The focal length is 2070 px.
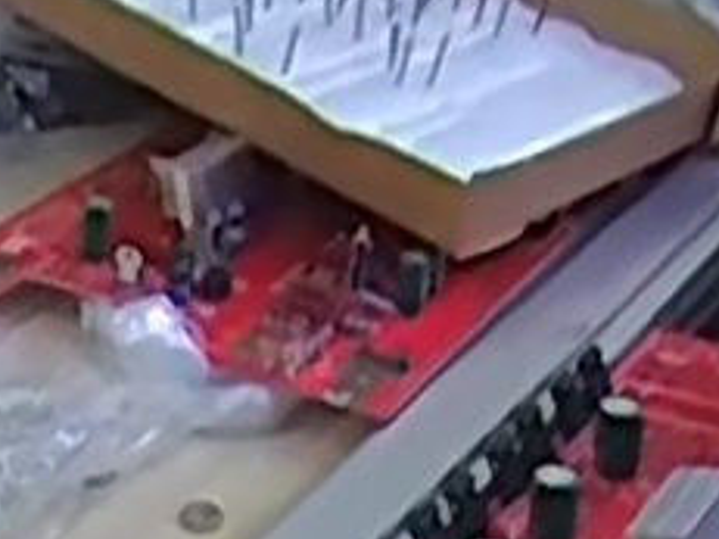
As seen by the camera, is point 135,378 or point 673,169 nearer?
point 135,378

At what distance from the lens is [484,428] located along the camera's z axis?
28.99 inches

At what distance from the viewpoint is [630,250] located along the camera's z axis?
0.906m

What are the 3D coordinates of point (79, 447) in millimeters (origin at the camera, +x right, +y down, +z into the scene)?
(-94, 59, 687)

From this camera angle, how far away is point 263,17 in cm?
92.5

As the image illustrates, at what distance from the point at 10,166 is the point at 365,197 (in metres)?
0.244

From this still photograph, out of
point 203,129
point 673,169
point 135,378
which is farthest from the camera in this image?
point 673,169

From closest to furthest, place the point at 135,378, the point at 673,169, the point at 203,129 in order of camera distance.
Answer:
the point at 135,378
the point at 203,129
the point at 673,169

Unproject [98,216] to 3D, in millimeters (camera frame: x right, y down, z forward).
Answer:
(-105, -21, 830)

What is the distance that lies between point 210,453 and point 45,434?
0.244ft

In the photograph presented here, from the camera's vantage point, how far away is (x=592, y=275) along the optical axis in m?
0.867

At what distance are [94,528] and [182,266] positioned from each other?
16.1 cm

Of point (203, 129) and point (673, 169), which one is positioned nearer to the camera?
point (203, 129)

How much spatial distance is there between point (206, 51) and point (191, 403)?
17.7cm

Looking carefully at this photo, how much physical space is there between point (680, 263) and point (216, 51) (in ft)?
0.715

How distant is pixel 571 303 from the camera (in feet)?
2.729

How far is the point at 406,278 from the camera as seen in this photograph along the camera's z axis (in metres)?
0.815

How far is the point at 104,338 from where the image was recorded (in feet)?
2.457

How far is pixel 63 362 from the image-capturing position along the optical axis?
748mm

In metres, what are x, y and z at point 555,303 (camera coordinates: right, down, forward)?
(0.078, 0.014, 0.832)

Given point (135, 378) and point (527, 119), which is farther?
point (527, 119)

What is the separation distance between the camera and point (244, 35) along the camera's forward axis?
0.900 metres

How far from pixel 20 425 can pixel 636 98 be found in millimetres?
373
